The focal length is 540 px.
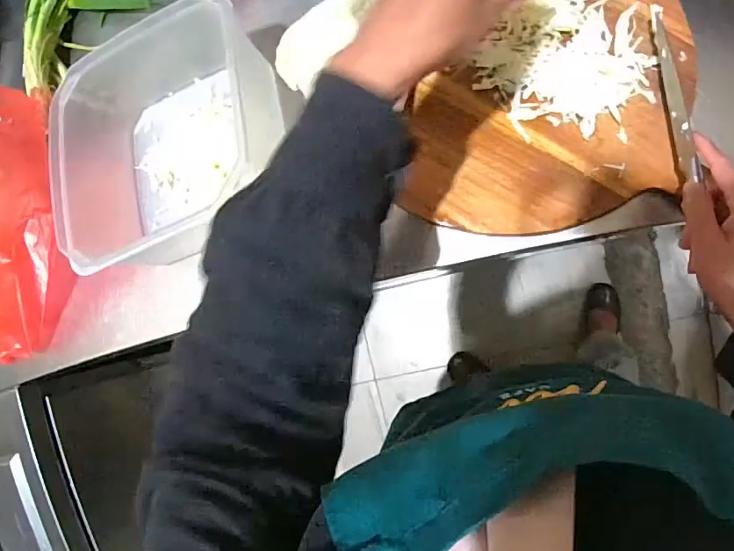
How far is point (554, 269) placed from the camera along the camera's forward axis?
1212mm

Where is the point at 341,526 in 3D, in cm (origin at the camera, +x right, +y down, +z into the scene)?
(-1.7, 11.6, 23.8)

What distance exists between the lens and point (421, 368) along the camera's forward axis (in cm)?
128.4

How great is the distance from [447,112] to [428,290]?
0.89m

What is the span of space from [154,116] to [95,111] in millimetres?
92

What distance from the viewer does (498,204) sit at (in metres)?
0.41

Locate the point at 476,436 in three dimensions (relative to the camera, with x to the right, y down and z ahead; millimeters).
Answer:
(52, 79, 253)

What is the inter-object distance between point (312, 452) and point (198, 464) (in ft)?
0.26

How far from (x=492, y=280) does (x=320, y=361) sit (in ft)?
3.29

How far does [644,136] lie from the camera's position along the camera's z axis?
1.258ft

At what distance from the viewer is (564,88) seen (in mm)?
394

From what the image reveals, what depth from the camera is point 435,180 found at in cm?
41.8

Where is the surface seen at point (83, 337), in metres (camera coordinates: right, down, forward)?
(-0.305, 0.052, 0.514)

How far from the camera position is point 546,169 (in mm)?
400

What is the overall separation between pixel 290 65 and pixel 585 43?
233mm

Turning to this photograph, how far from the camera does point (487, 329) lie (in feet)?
4.09

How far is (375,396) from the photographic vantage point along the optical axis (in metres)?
1.32
